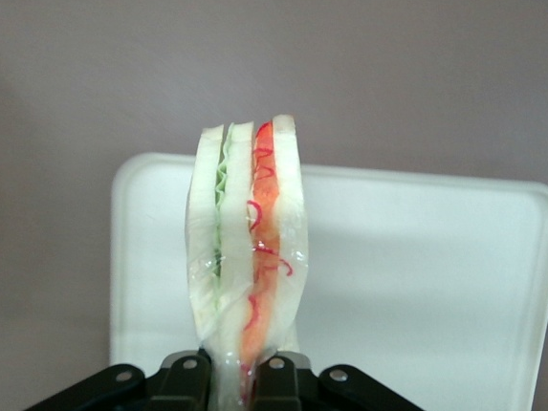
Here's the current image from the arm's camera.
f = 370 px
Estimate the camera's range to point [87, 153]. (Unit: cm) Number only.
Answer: 29.9
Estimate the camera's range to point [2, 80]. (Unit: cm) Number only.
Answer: 29.0
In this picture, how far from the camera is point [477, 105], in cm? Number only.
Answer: 31.0
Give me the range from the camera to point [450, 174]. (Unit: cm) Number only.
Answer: 31.4
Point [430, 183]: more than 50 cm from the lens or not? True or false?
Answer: False.
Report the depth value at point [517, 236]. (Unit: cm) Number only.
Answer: 32.1
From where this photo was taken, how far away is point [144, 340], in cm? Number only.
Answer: 31.5
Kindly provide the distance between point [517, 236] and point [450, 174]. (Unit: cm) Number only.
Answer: 8.3
